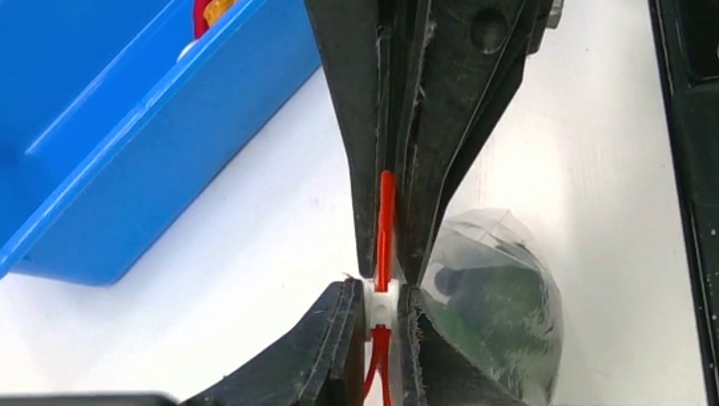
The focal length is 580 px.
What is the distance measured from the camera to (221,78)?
47.6 centimetres

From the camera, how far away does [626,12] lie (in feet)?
1.50

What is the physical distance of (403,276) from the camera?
6.32 inches

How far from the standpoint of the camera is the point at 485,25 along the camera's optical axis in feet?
0.39

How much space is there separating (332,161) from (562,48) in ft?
0.70

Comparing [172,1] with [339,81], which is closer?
[339,81]

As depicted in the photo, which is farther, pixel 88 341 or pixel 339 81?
pixel 88 341

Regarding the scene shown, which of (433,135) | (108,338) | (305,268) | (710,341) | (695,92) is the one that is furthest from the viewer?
(108,338)

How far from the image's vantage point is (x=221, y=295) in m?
0.49

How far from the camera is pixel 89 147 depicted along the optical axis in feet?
2.12

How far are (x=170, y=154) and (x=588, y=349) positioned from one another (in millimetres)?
357

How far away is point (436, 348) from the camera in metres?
0.10

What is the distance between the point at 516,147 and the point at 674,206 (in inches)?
4.81

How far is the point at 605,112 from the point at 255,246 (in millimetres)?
304

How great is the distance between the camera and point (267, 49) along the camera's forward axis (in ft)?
1.62

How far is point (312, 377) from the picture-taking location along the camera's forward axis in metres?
0.09

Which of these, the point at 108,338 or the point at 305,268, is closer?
the point at 305,268

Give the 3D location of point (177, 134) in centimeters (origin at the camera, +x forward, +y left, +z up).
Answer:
(48.1, 14.6, 5.5)

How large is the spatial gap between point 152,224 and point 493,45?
465 mm

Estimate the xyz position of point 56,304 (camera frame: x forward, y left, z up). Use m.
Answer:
(0.568, 0.290, -0.098)

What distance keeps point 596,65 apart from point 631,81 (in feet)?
0.10

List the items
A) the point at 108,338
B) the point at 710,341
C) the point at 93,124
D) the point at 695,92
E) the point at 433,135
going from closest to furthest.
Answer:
the point at 433,135, the point at 710,341, the point at 695,92, the point at 108,338, the point at 93,124

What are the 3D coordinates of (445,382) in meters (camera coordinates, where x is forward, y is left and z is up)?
(0.082, -0.013, -0.026)
